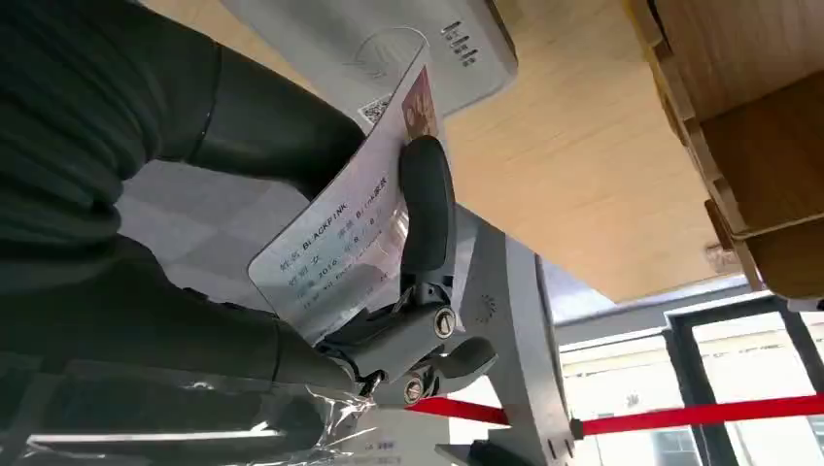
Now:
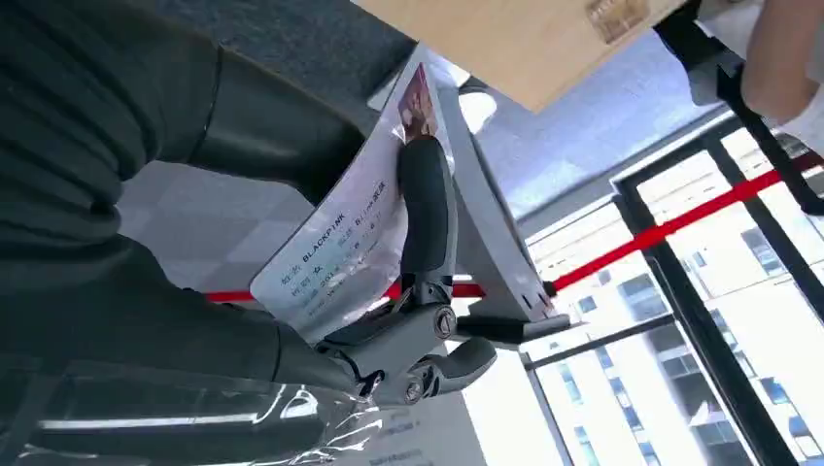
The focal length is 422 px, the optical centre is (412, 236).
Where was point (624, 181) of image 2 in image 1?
[679, 317]
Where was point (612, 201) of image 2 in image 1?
[661, 334]
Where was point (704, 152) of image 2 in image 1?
[775, 313]
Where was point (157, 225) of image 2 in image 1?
[213, 243]
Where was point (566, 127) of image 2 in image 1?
hidden
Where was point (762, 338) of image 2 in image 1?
out of view
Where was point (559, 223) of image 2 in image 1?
[598, 339]
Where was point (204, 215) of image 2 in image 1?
[257, 244]
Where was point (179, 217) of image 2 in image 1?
[234, 241]
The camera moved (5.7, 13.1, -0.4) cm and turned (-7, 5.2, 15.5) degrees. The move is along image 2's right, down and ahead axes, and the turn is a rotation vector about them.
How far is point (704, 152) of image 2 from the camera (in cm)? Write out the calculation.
Same point in image 1: (775, 313)
Lens distortion: small
Without the rotation = (775, 313) rotated by (7, -5.2, -15.5) degrees = (713, 170)
Shift in y = 170 - 152 = 18 px
Pixels from centre = 170 - 236 = -66 px
Depth = (focal length × move down - pixels from centre × move ahead) / shift = (422 × 13.1 - (-66) × (-0.4)) / 18 = (5528.2 - 26.4) / 18 = 5501.8 / 18 = 305.7 cm
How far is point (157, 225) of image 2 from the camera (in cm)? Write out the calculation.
Same point in image 1: (213, 243)
Lens distortion: small
Without the rotation = (213, 243) rotated by (7, -5.2, -15.5) degrees = (168, 252)
Shift in y = 252 - 225 = 27 px
Pixels from centre = 252 - 236 = 16 px
Depth = (focal length × move down - pixels from centre × move ahead) / shift = (422 × 13.1 - 16 × (-0.4)) / 27 = (5528.2 - (-6.4)) / 27 = 5534.6 / 27 = 205.0 cm
